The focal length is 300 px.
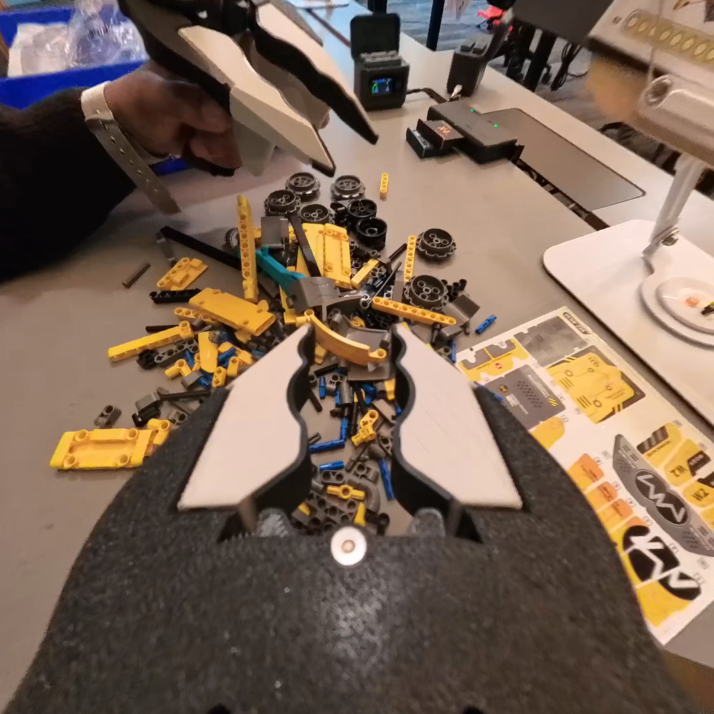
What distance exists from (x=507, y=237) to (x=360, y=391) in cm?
24.3

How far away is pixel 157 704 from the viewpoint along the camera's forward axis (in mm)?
37

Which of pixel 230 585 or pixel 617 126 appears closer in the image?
pixel 230 585

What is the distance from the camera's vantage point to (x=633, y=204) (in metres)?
0.356

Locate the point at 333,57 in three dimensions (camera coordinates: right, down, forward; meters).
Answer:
(-0.050, -0.640, 0.639)

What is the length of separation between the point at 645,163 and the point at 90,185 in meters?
0.646

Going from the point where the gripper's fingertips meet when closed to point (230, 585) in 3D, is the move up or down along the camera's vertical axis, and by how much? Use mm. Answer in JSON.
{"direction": "down", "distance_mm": 50}

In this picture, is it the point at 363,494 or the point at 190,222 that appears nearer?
the point at 363,494

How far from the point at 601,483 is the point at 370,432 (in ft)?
0.507

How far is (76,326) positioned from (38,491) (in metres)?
0.131

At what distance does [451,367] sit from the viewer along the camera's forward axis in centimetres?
10.4

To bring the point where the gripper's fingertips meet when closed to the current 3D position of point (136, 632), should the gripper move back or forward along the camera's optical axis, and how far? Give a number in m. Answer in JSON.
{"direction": "back", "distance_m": 0.110}

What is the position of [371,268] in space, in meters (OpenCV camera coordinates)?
(0.014, -0.084, 0.282)

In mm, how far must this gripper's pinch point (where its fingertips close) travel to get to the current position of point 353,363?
78

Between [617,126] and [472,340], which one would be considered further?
[617,126]

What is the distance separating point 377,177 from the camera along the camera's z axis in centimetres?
37.4

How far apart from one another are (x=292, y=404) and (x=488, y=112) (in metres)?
0.598

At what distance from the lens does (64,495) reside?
0.185 m

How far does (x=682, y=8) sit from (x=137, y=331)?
413 millimetres

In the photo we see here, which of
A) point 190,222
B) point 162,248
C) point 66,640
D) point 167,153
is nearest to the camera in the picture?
point 66,640

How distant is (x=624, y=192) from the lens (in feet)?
1.211

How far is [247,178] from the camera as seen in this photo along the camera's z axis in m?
0.366

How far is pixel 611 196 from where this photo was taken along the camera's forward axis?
1.192 feet

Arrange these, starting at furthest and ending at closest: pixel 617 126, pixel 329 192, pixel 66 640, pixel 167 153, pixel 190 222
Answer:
pixel 617 126 → pixel 329 192 → pixel 190 222 → pixel 167 153 → pixel 66 640

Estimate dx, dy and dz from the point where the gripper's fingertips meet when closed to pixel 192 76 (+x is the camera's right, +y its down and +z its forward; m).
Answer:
(-0.090, -0.139, 0.011)

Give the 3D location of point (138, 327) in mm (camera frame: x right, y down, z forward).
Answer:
(-183, -25, 251)

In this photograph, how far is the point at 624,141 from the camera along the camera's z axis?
1.815 metres
